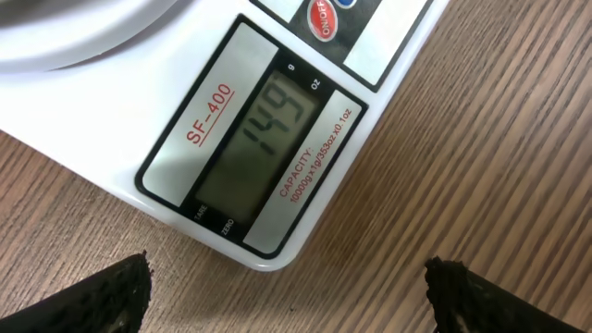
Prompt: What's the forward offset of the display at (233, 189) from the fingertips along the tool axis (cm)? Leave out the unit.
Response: 1.9

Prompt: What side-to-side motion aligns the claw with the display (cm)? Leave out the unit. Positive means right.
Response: -2.1

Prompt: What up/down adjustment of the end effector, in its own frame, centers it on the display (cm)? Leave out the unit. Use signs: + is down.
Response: -2.0

